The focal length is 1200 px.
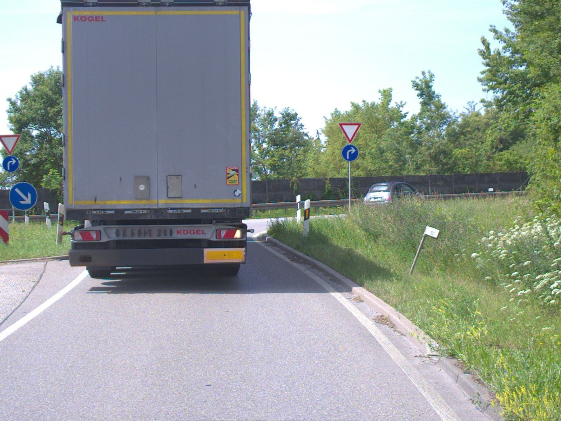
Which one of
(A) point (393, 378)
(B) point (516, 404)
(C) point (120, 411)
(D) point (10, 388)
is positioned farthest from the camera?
(A) point (393, 378)

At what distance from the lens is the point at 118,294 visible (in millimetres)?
16356

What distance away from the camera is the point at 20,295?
53.7 feet

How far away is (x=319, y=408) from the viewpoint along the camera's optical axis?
8362 millimetres

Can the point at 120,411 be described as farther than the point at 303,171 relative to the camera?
No

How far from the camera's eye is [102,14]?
51.9ft

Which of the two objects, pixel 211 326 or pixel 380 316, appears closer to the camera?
pixel 211 326

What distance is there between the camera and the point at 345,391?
357 inches

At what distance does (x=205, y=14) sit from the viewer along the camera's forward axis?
16.0 m

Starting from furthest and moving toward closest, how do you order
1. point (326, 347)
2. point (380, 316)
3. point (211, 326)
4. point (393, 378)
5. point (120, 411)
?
point (380, 316), point (211, 326), point (326, 347), point (393, 378), point (120, 411)

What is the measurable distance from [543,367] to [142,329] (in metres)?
5.09

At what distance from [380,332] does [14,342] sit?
373 centimetres

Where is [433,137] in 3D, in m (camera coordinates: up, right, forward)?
(4.59, 9.63, 75.66)

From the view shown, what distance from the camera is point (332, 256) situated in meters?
21.6

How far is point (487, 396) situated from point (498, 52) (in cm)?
3618

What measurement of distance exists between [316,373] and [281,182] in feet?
180

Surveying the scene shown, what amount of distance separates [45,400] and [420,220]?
18.6 meters

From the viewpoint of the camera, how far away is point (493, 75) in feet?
143

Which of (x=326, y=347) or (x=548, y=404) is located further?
(x=326, y=347)

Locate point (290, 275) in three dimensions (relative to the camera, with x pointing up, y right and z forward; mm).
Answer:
(-1047, 164, 19325)

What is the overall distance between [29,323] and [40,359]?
265 cm

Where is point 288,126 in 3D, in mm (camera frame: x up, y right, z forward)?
(4981, 446, 71508)

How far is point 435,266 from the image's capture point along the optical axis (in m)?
20.0
